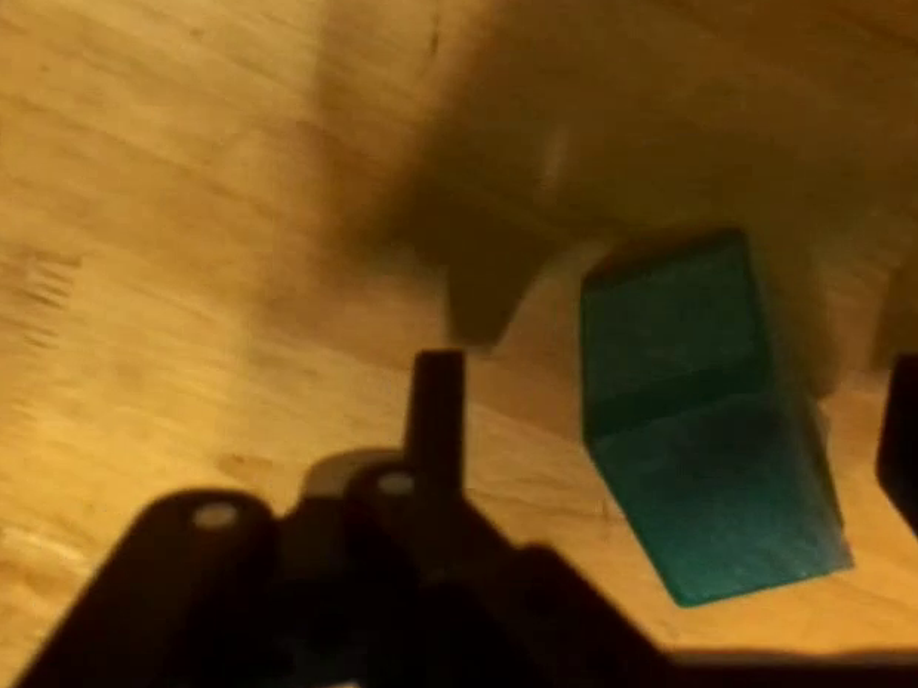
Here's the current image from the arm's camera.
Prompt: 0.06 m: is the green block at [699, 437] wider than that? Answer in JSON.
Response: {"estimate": false}

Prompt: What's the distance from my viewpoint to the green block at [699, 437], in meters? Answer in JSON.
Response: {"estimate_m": 0.141}

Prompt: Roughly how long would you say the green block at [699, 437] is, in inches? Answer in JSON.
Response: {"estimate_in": 1.9}

